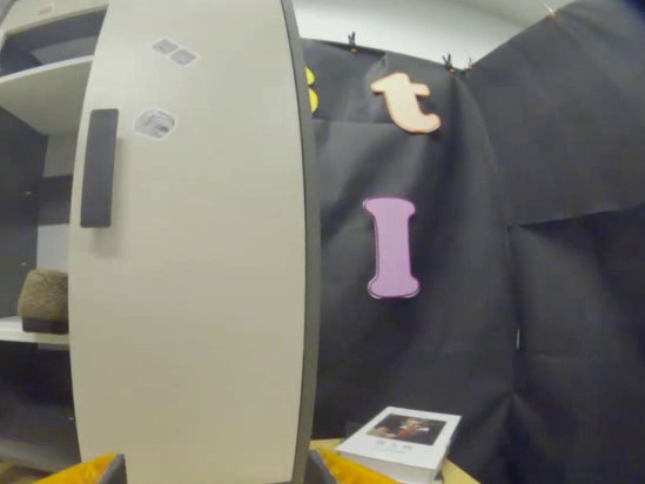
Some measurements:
The depth of the point at (61, 74) is 43 cm.
From where the picture was taken, the point at (47, 217) is about 61 cm away.
When the point at (410, 250) and the point at (42, 279) are compared by camera distance, the farther is the point at (410, 250).
The point at (179, 246) lies at roughly 37 cm from the camera.
The photo places the point at (437, 87) at a depth of 116 cm.
The 3D distance between the point at (42, 279) and the point at (437, 87) comes to 129 cm.
Looking through the camera, the point at (224, 140) is about 41 cm away.
